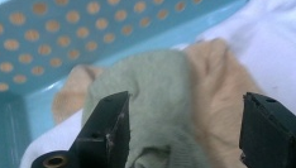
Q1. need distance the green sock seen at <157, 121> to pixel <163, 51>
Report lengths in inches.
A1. approximately 1.8in

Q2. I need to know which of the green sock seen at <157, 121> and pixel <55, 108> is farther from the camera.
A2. pixel <55, 108>

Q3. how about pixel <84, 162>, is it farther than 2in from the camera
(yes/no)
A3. yes

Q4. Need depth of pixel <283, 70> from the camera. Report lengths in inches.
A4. approximately 7.0in

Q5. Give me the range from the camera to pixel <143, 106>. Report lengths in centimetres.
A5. approximately 14.6cm

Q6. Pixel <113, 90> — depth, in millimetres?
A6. approximately 160mm

